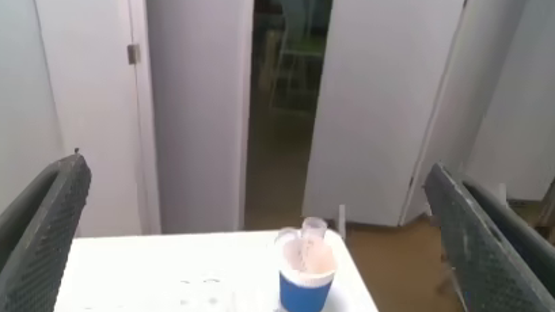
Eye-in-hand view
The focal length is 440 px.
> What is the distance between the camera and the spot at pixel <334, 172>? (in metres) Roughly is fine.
1.75 m
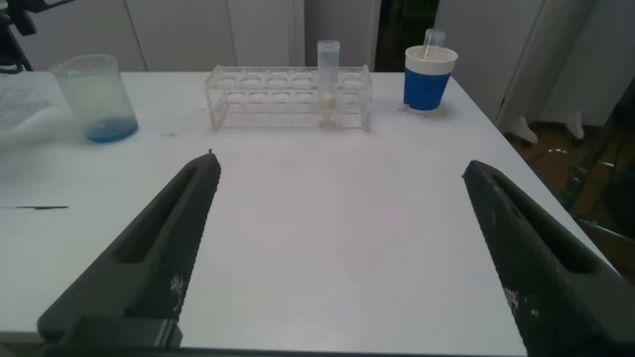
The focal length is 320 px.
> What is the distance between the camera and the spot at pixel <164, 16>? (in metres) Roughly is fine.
1.27 m
